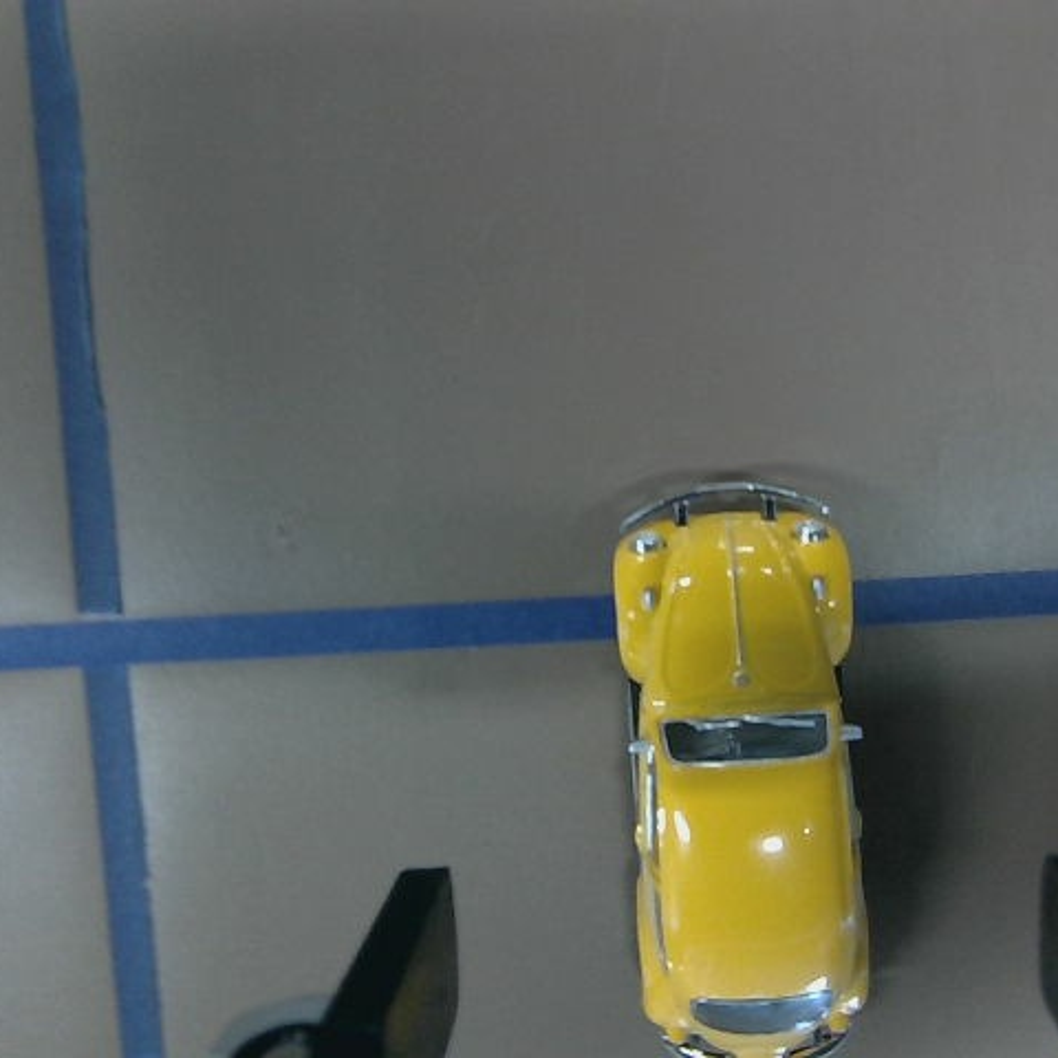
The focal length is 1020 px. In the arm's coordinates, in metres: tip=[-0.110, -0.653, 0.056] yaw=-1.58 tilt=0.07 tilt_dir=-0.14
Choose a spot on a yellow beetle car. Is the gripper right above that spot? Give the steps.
Yellow beetle car: at (743, 816)
Going straight down, the gripper lands at: (728, 838)
Error right in the image ≈ 0.003 m
Error up in the image ≈ 0.004 m
Image right, in the arm's axes = (cos(yaw), sin(yaw)) = (cos(-1.58), sin(-1.58)) = (-0.009, -1.000)
Image up, in the arm's axes = (-sin(yaw), cos(yaw)) = (1.000, -0.009)
Move = error right × image right + error up × image up = 0.003 × (-0.009, -1.000) + 0.004 × (1.000, -0.009) = (0.004, -0.003) m
Goal = tip + move = (-0.110, -0.653) + (0.004, -0.003) = (-0.106, -0.656) m
Distance to move = √(0.004² + (-0.003)²) = 0.005 m
Lined up (within 0.02 m)? 0.005 < 0.02, so yes
